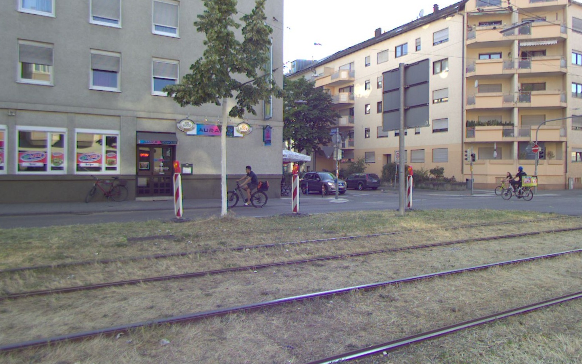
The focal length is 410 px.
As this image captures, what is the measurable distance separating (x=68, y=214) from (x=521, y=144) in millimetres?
33695

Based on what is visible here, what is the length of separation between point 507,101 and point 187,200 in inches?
1125

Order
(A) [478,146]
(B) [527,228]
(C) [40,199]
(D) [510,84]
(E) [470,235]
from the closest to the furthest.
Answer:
(E) [470,235] → (B) [527,228] → (C) [40,199] → (D) [510,84] → (A) [478,146]

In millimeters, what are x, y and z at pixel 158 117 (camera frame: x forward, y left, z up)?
(19479, 6102, 2865)

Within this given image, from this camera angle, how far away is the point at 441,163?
3892 cm

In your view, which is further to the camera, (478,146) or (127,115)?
(478,146)

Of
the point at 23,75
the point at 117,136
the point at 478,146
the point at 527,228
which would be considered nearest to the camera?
the point at 527,228

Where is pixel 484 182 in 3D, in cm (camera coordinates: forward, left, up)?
(3485, -1666, -7)

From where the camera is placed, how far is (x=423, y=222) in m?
10.2

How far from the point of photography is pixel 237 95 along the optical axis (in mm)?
9751

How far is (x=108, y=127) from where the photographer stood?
18.6 meters

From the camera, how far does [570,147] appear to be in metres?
35.2

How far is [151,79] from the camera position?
939 inches

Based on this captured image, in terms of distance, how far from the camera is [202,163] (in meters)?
20.4

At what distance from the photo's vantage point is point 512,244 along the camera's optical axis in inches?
296

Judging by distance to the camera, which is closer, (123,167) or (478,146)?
(123,167)

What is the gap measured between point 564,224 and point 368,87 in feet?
132

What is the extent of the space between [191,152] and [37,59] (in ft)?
23.3

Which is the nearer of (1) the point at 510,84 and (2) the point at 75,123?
(2) the point at 75,123

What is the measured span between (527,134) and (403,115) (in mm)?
27237

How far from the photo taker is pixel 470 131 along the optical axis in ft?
115

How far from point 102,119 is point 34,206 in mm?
4753

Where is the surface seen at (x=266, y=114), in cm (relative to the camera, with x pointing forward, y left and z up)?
(2135, 123, 332)
